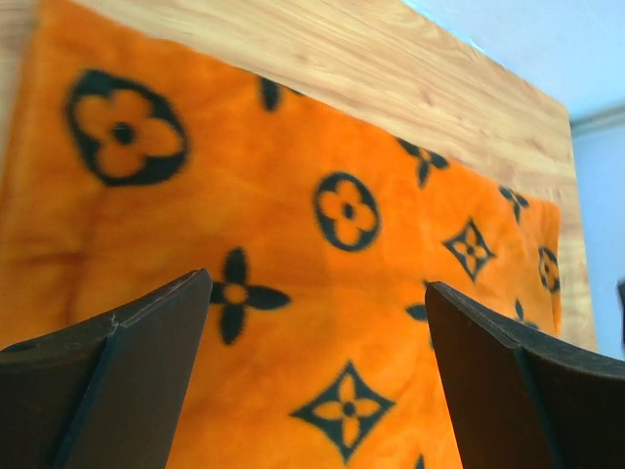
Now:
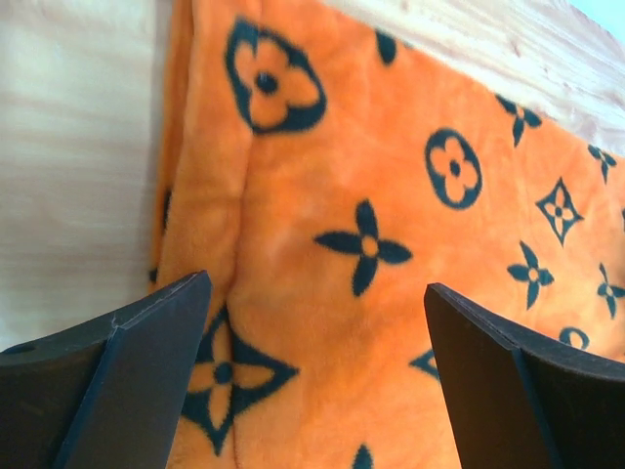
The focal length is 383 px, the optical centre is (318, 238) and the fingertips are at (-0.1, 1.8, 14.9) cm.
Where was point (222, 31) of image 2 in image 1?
[62, 84]
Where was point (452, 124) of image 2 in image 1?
[346, 168]
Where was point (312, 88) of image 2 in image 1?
[176, 137]
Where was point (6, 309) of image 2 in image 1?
out of view
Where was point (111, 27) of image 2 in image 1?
out of view
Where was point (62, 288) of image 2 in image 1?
out of view
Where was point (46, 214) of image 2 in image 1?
out of view
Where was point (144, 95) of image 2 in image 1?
out of view
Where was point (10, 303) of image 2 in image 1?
out of view
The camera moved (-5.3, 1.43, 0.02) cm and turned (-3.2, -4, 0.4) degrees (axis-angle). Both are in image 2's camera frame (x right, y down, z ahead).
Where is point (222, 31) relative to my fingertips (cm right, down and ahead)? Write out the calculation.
In image 1: (62, 84)
Lens distortion: small
Corrected for the turn = (62, 84) rotated by (3.2, 4, -0.4) degrees = (92, 68)
Parallax in x = 92 - 222 = -130 px
Pixels from centre = 92 - 318 = -226 px
Depth = (focal length * move right - pixels from centre * move ahead) / parallax = (383 * (-5.3) - (-226) * 0.02) / (-130) = (-2029.9 - (-4.52)) / (-130) = -2025.38 / (-130) = 15.6 cm
Right of the camera = (x - centre x) * depth / focal length = (222 - 318) * 15.6 / 383 = -3.9 cm
Down from the camera = (y - centre y) * depth / focal length = (31 - 238) * 15.6 / 383 = -8.4 cm
From the fingertips = (right, down, depth) - fingertips = (-3.9, -8.4, 15.6) - (-0.1, 1.8, 14.9) = (-3.8, -10.2, 0.7) cm
Is that point where the fingertips would close? no
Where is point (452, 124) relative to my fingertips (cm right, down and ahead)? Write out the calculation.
In image 1: (346, 168)
Lens distortion: small
Corrected for the turn = (346, 168) rotated by (3.2, 4, -0.4) degrees = (373, 145)
Parallax in x = 373 - 452 = -79 px
Pixels from centre = 373 - 318 = 55 px
Depth = (focal length * move right - pixels from centre * move ahead) / parallax = (383 * (-5.3) - 55 * 0.02) / (-79) = (-2029.9 - 1.1) / (-79) = -2031 / (-79) = 25.7 cm
Right of the camera = (x - centre x) * depth / focal length = (452 - 318) * 25.7 / 383 = 9.0 cm
Down from the camera = (y - centre y) * depth / focal length = (124 - 238) * 25.7 / 383 = -7.6 cm
From the fingertips = (right, down, depth) - fingertips = (9.0, -7.6, 25.7) - (-0.1, 1.8, 14.9) = (9.1, -9.4, 10.8) cm
Is that point where the fingertips would close? no
